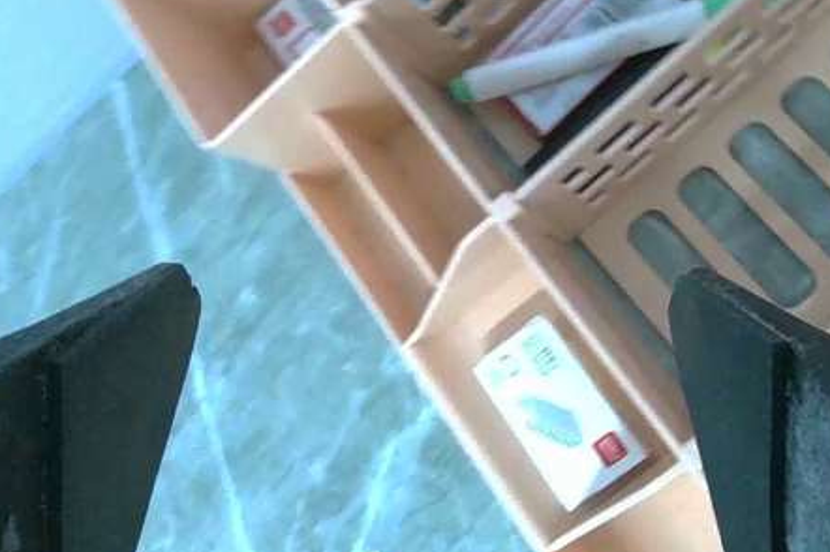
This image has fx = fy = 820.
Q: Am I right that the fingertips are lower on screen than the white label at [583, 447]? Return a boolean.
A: false
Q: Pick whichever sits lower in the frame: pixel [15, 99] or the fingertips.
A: the fingertips
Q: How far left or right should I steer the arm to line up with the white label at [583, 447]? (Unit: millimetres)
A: right: 43 mm
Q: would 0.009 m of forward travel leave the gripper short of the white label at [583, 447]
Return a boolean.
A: true
